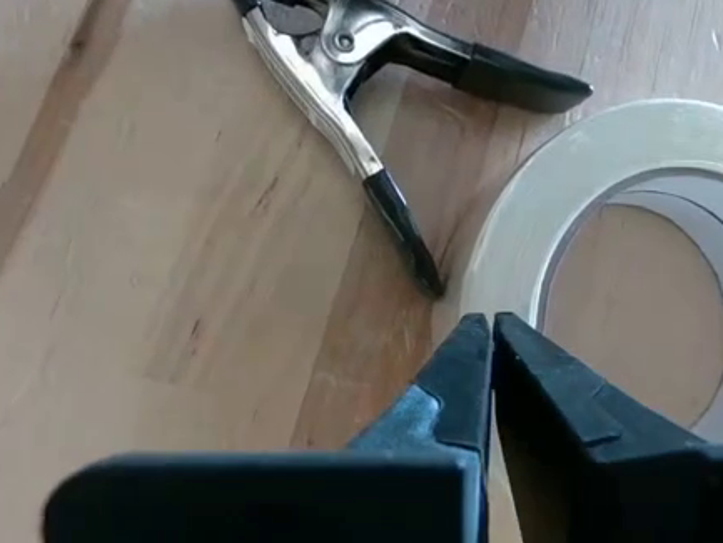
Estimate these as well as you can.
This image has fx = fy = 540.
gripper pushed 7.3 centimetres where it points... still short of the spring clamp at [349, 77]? No
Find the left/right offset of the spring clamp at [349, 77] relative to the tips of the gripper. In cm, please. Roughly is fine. 3 centimetres to the left
